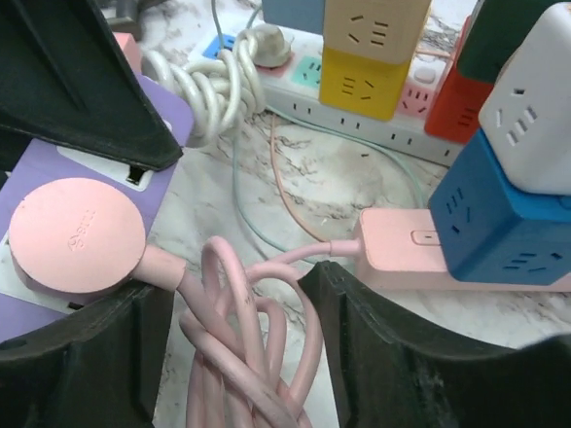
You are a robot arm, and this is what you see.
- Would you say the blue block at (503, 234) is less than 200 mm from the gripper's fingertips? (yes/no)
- Yes.
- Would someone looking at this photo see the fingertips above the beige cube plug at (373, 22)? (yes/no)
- No.
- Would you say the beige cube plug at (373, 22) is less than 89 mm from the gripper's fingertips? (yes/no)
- No.
